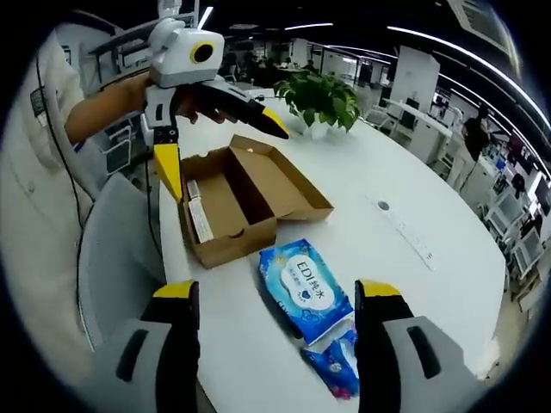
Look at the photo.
Query: Would you say the open brown shoe box seen at x=250, y=198 lies more than 60 cm from where the camera is? Yes or no?
Result: No.
Query: How long would a straight line from the blue soft wipes pack seen at x=306, y=288 to the white table seen at x=413, y=163 be?
Result: 84.8 cm.
Query: Distance of the thin strip seen at x=405, y=228 relative to the potted plant seen at x=324, y=99?
Result: 52.6 cm.
Query: Which is more close to camera, the thin strip seen at x=405, y=228 or the blue soft wipes pack seen at x=306, y=288?
Result: The blue soft wipes pack.
Query: Could you estimate how much farther the spot at x=300, y=64 is from the camera than the potted plant seen at x=324, y=99?
Result: 437.3 cm.
